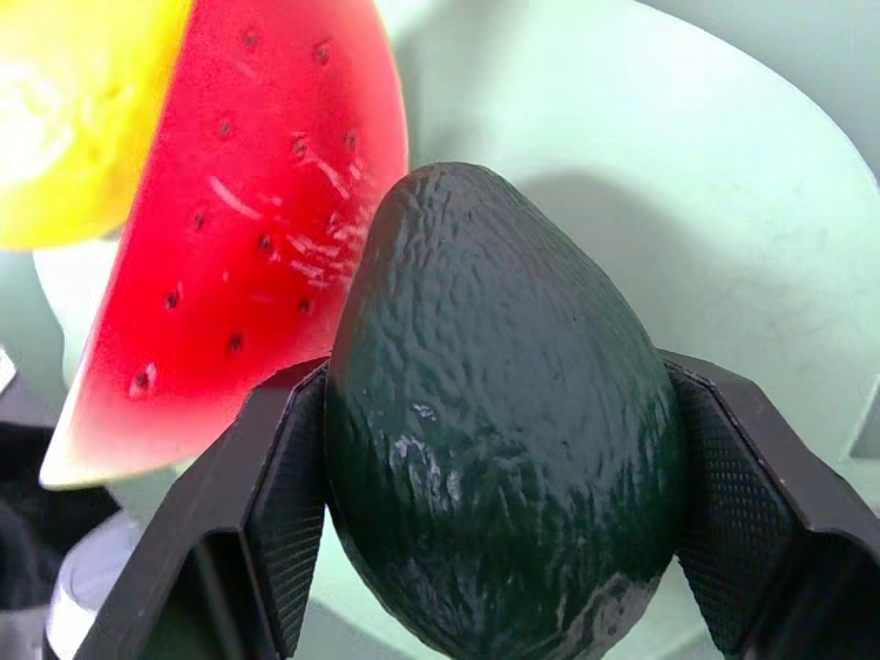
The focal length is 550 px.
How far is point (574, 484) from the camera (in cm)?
6.4
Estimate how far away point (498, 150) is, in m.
0.137
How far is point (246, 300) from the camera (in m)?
0.112
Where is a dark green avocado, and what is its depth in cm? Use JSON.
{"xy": [509, 464], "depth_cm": 6.3}
